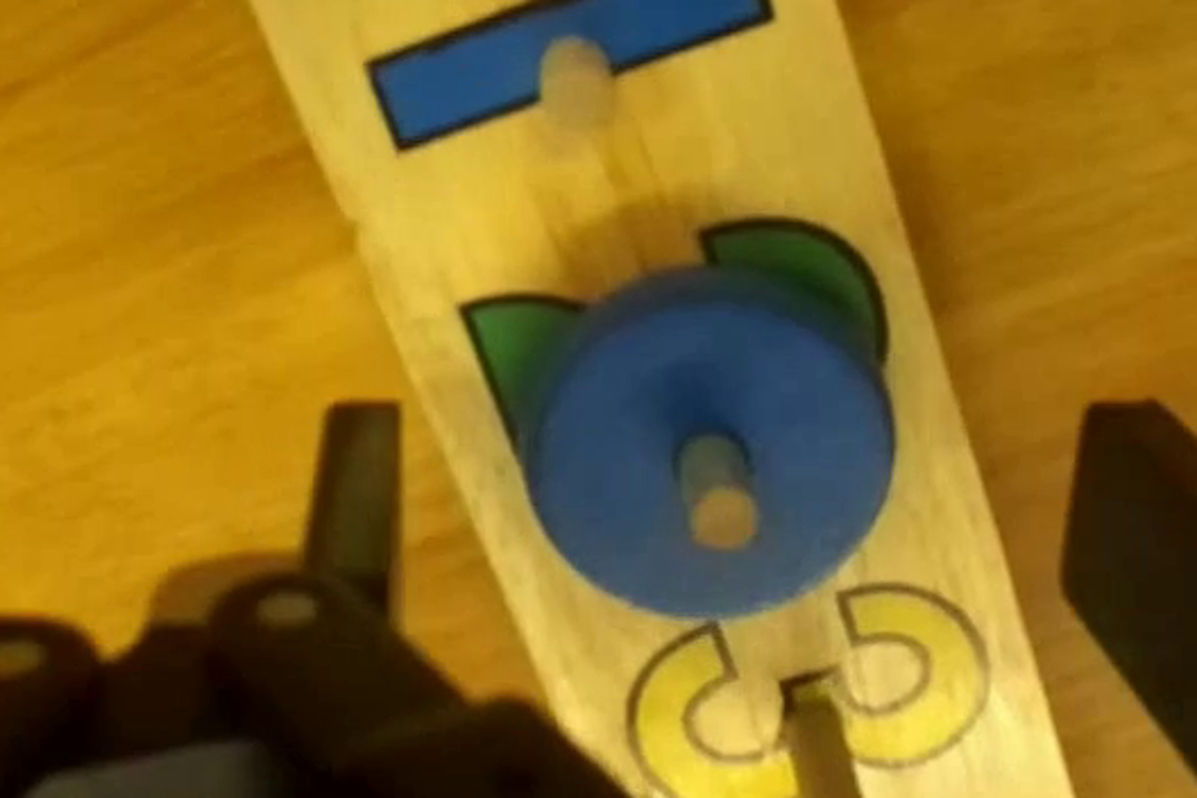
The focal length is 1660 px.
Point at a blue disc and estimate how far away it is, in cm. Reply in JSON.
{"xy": [703, 352], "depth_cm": 17.0}
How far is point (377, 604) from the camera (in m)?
0.13
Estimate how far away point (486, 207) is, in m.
0.18
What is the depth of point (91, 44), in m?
0.18
